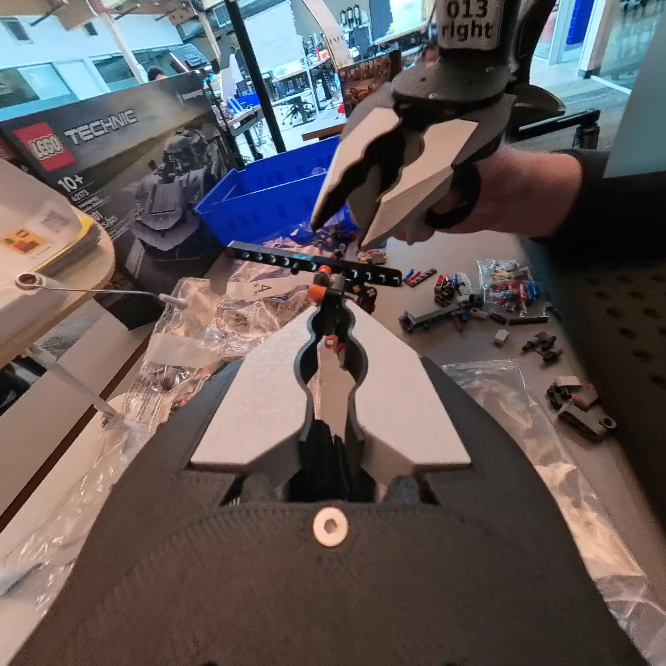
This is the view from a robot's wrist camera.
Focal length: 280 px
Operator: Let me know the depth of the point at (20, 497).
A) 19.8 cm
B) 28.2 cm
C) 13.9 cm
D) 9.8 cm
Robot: B)
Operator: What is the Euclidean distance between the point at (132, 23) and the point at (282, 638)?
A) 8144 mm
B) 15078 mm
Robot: A)
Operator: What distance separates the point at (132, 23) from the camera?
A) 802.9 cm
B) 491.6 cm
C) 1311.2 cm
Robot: B)
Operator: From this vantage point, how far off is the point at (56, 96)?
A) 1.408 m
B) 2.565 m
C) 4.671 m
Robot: C)
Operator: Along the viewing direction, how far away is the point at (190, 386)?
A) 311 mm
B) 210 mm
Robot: A)
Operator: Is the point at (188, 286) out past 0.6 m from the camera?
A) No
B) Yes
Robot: A)
